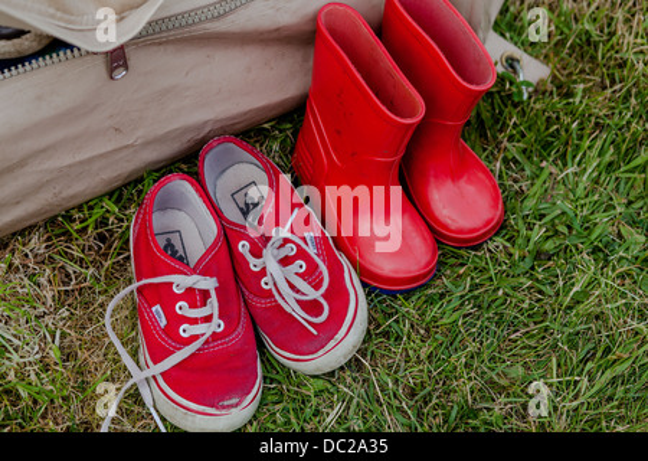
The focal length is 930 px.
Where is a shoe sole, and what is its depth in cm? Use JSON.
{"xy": [193, 411], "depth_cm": 56.9}
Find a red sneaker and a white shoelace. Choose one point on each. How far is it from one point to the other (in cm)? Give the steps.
Red sneaker: at (189, 316), depth ~ 57.8 cm
White shoelace: at (186, 332), depth ~ 57.7 cm
Difference across the image ~ 1.0 cm
Depth difference = 57.8 - 57.7 = 0.1 cm
Total distance = sqrt(difference across the image**2 + depth difference**2) = sqrt(1.0**2 + 0.1**2) = 1.0 cm
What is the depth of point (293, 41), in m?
0.619
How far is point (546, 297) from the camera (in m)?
0.629
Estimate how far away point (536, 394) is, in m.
0.602
